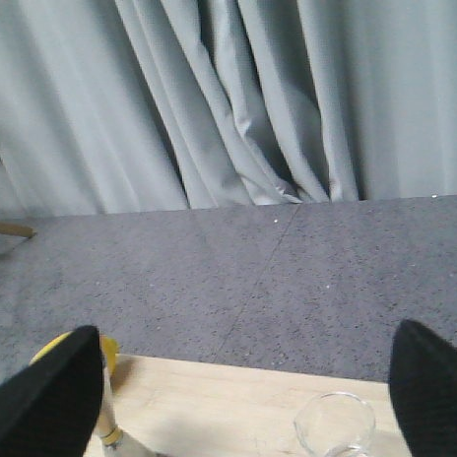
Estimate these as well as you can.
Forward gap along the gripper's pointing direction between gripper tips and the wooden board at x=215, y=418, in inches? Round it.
roughly 9 inches

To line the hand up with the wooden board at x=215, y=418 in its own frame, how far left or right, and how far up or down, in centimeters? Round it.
left by 3 centimeters, down by 22 centimeters

